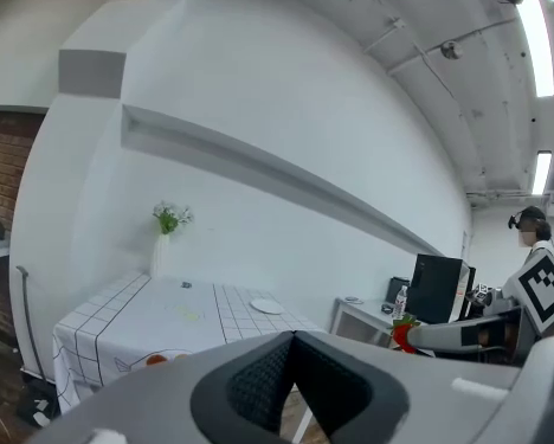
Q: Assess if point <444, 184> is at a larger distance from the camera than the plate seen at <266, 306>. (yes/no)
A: Yes.
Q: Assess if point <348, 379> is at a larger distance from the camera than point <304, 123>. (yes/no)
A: No.
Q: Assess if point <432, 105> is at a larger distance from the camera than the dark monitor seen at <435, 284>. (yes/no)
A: Yes.
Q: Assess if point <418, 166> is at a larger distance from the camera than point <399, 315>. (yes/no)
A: Yes.
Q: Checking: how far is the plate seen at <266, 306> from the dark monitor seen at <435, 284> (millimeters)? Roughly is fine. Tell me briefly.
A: It's about 1177 mm.
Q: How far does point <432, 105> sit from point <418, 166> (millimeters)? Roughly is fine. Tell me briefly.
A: Straight line: 1033 mm.
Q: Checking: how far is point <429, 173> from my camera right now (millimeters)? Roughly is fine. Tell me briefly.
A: I'd estimate 1730 mm.
